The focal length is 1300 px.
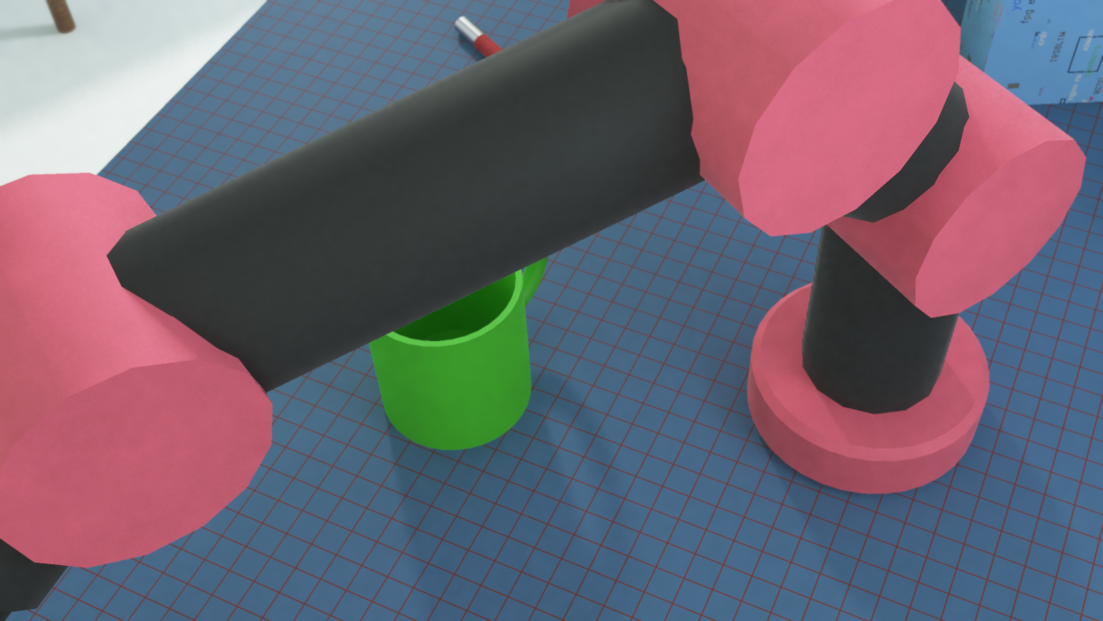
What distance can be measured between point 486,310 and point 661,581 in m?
0.164

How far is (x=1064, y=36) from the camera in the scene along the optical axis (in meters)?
0.731

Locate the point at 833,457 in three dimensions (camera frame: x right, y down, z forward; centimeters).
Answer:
(12.6, 6.6, 58.5)

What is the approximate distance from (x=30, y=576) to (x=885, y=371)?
0.352 m

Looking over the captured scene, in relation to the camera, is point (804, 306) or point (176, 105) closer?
point (804, 306)

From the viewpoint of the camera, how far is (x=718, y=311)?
26.65 inches

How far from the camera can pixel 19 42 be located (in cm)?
196.5

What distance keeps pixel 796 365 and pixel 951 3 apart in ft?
1.138

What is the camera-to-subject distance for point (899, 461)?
0.578 m

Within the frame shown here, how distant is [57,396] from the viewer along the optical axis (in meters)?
0.347

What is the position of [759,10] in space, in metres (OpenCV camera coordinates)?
(0.058, -0.084, 0.363)

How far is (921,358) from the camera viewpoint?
56.1 cm

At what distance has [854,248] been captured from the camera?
0.509m

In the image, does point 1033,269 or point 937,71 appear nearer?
point 937,71

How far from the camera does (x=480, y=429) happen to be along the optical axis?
0.619 m

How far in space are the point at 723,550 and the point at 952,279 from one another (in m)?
0.170

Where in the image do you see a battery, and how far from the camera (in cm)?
(476, 37), 81.6 cm

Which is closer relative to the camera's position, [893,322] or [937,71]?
[937,71]
